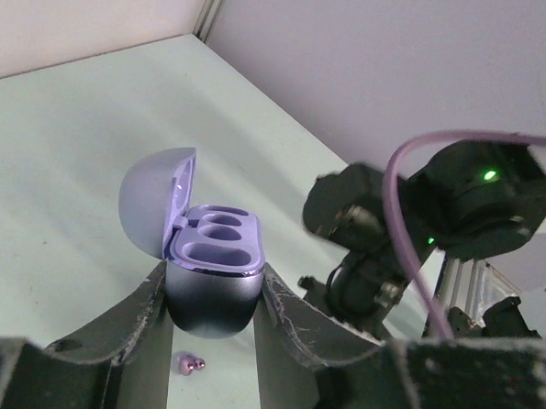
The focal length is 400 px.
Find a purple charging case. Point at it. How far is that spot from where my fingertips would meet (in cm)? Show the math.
Where the fingertips would meet: at (216, 271), depth ≈ 14.9 cm
Purple charging case: at (203, 237), depth ≈ 12.6 cm
Forward = object depth − fingertip depth = 12.6 − 14.9 = -2.3 cm
Right of the fingertips ≈ -0.4 cm
Down from the fingertips ≈ -1.3 cm
Total distance = √(forward² + right² + down²) = √((-2.3)² + (-0.4)² + (-1.3)²) = 2.7 cm
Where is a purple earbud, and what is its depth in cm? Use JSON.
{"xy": [193, 362], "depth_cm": 42.3}
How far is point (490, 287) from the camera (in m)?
0.766
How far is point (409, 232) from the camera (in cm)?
31.9
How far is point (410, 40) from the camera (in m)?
0.704
